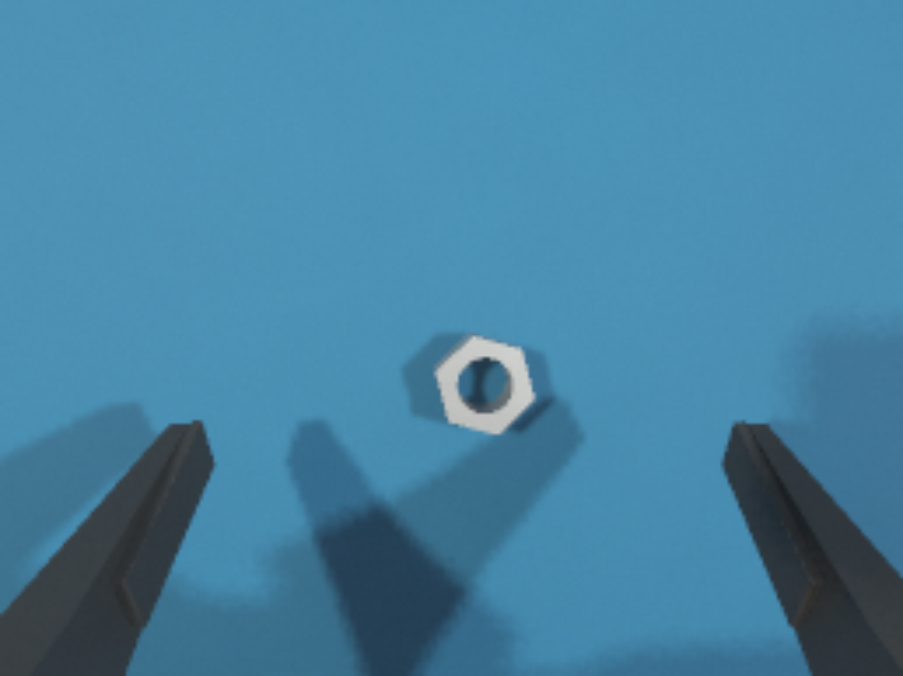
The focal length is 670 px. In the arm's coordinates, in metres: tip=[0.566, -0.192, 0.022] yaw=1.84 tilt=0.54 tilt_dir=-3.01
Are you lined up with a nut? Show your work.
Nut: pixel (498, 411)
Going straight down, the gripper lands at: (460, 419)
Gap right in the image ~ 0.009 m
Gap up in the image ~ 0.001 m
Image right, in the arm's axes = (cos(yaw), sin(yaw)) = (cos(1.84), sin(1.84)) = (-0.266, 0.964)
Image up, in the arm's axes = (-sin(yaw), cos(yaw)) = (-0.964, -0.266)
Move = gap right * image right + gap up * image up = 0.009 * (-0.266, 0.964) + 0.001 * (-0.964, -0.266) = (-0.003, 0.008) m
Target = tip + move = (0.566, -0.192) + (-0.003, 0.008) = (0.563, -0.184) m
Length of the move = sqrt((-0.003)**2 + 0.008**2) = 0.009 m
Lined up (within 0.02 m)? 0.009 < 0.02, so yes
